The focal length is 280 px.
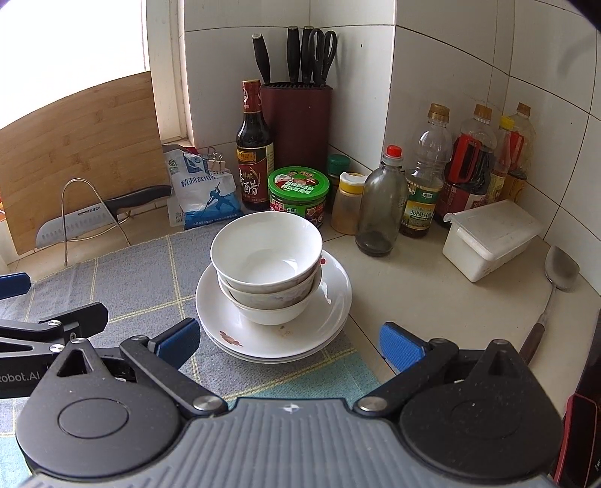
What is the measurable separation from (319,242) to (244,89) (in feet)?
1.012

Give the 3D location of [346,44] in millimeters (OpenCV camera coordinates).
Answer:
(97, -365, 370)

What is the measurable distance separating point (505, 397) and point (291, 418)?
5.1 centimetres

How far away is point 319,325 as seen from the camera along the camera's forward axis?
1.017ft

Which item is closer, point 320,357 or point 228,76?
point 320,357

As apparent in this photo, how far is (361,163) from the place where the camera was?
1.505ft

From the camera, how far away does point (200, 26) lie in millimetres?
359

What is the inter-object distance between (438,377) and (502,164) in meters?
0.563

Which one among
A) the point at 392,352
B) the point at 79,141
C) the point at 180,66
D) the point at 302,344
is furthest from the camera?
the point at 180,66

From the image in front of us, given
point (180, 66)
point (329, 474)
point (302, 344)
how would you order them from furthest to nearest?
point (180, 66), point (302, 344), point (329, 474)

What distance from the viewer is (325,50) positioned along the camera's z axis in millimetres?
384

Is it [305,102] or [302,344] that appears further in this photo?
[305,102]

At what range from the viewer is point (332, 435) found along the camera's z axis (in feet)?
0.146

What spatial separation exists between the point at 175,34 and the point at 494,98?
71.7cm

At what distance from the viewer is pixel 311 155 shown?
51.2cm

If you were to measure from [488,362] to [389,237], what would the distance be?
363 millimetres

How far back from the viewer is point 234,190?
49.9 cm

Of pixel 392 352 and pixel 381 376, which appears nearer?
pixel 392 352

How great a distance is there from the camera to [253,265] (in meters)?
0.307

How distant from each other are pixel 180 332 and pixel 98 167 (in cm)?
44.7

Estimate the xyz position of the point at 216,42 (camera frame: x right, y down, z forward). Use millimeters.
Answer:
(-136, -398, 394)

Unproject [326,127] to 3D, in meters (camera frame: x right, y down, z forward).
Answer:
(0.068, -0.246, 0.489)

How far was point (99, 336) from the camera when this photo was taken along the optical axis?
0.306 m
